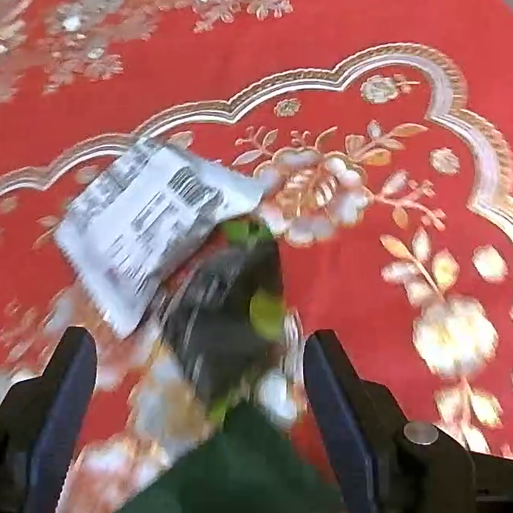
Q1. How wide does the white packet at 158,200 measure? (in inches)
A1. 2.8 inches

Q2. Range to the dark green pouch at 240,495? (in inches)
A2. 5.3 inches

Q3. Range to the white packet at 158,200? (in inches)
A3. 7.1 inches

